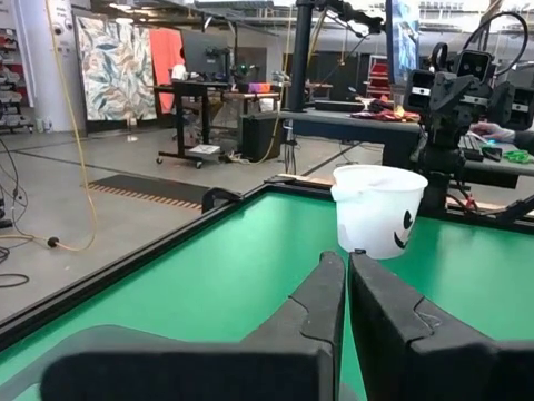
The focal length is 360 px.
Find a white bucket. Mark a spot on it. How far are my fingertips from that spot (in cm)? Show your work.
Where the fingertips would meet: pixel (347, 267), depth ≈ 11.0 cm
White bucket: pixel (378, 191), depth ≈ 50.1 cm
Forward = object depth - fingertip depth = 50.1 - 11.0 = 39.1 cm
Right of the fingertips ≈ 8.0 cm
Down from the fingertips ≈ -3.7 cm
Distance = √(forward² + right² + down²) = √(39.1² + 8.0² + (-3.7)²) = 40.1 cm
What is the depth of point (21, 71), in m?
4.738
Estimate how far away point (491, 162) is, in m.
1.016
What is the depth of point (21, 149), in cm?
449.4
